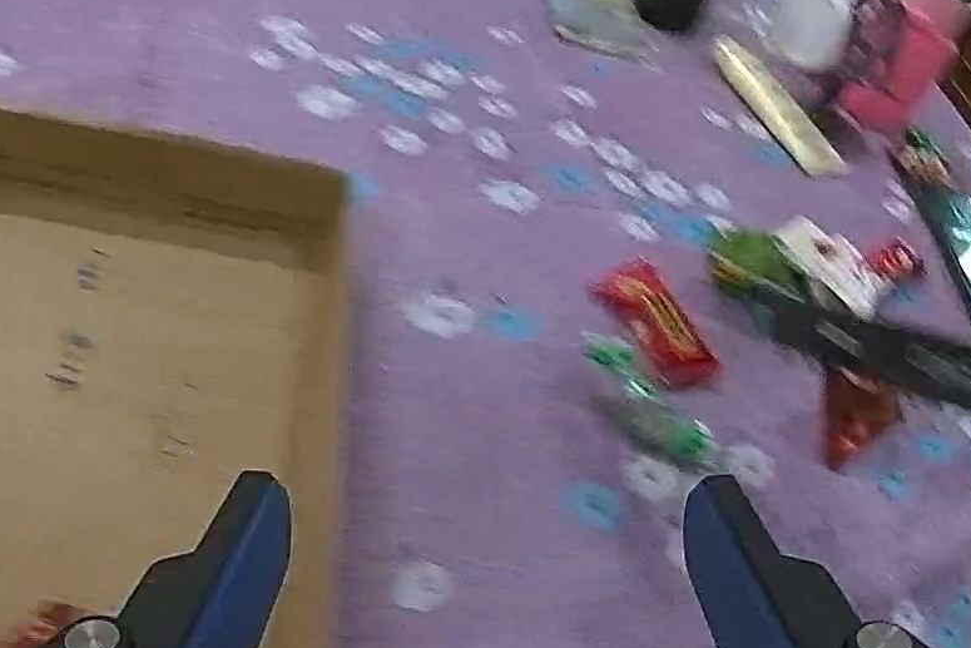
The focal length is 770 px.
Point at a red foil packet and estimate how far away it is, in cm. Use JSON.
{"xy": [634, 288], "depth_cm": 35.0}
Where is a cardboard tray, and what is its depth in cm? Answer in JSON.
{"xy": [8, 385], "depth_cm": 22.8}
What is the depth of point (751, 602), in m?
0.086
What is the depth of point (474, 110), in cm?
43.1
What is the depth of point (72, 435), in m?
0.225
